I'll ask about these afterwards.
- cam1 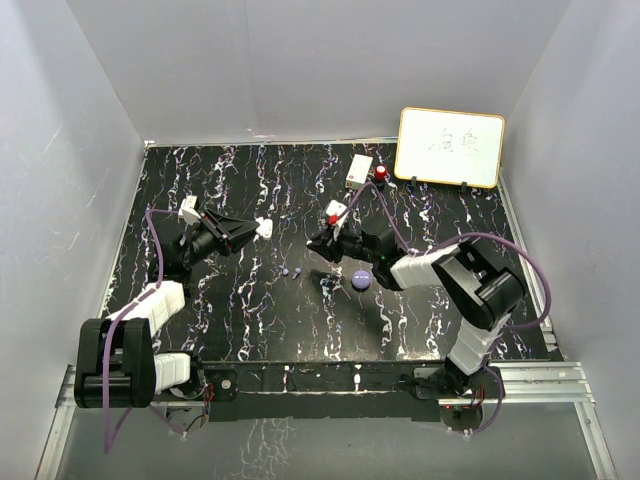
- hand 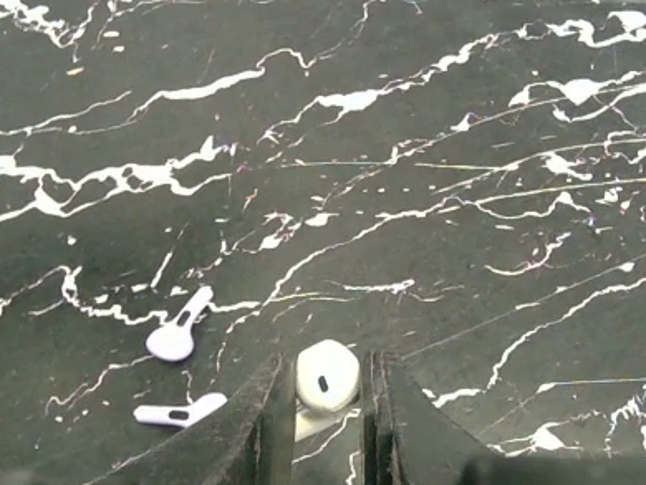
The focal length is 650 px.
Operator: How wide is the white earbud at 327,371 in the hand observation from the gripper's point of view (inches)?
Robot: approx. 0.5 inches
